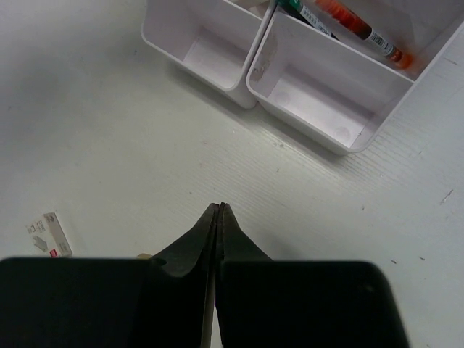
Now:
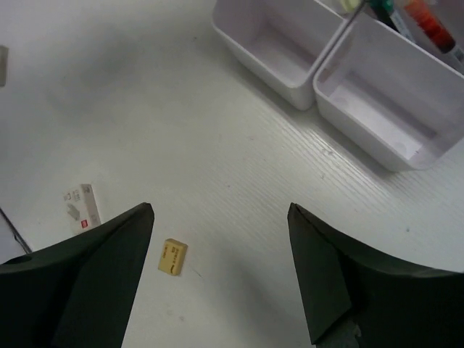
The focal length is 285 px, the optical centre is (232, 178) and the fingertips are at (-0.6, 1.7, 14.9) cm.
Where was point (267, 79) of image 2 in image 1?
[207, 84]
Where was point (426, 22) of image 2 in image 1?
[339, 14]
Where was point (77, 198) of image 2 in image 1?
[41, 229]
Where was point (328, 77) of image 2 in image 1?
[263, 75]
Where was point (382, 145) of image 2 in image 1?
[322, 136]
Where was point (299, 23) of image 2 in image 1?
[227, 26]
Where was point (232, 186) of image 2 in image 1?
[193, 193]
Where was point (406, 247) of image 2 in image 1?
[364, 224]
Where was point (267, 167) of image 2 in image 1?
[224, 168]
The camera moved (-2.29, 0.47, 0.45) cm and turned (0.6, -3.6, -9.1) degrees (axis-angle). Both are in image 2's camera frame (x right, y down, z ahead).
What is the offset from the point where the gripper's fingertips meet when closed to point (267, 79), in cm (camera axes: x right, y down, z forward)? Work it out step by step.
In image 1: (207, 84)
Lens distortion: small
With the camera's turn undone = (207, 84) rotated by (-0.6, 3.6, 9.1) degrees = (240, 86)
Parallax in x = 240 - 267 = -27 px
Pixels from centre = 240 - 232 = 8 px
Depth = (focal length * move right - pixels from centre * move ahead) / parallax = (285 * (-2.29) - 8 * 0.45) / (-27) = (-652.65 - 3.6) / (-27) = -656.25 / (-27) = 24.3 cm
Right of the camera = (x - centre x) * depth / focal length = (267 - 232) * 24.3 / 285 = 3.0 cm
Down from the camera = (y - centre y) * depth / focal length = (79 - 178) * 24.3 / 285 = -8.4 cm
From the fingertips = (right, down, depth) - fingertips = (3.0, -8.4, 24.3) - (-0.6, 1.7, 14.9) = (3.6, -10.1, 9.4) cm
Is that point where the fingertips would close? no
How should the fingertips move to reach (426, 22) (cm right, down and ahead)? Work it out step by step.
In image 1: (339, 14)
Lens distortion: small
With the camera's turn undone = (339, 14) rotated by (-0.6, 3.6, 9.1) degrees = (384, 34)
Parallax in x = 384 - 426 = -42 px
Pixels from centre = 384 - 232 = 152 px
Depth = (focal length * move right - pixels from centre * move ahead) / parallax = (285 * (-2.29) - 152 * 0.45) / (-42) = (-652.65 - 68.4) / (-42) = -721.05 / (-42) = 17.2 cm
Right of the camera ~ 11.9 cm
Down from the camera ~ -9.5 cm
From the fingertips = (right, down, depth) - fingertips = (11.9, -9.5, 17.2) - (-0.6, 1.7, 14.9) = (12.5, -11.2, 2.3) cm
Is that point where the fingertips would close? no
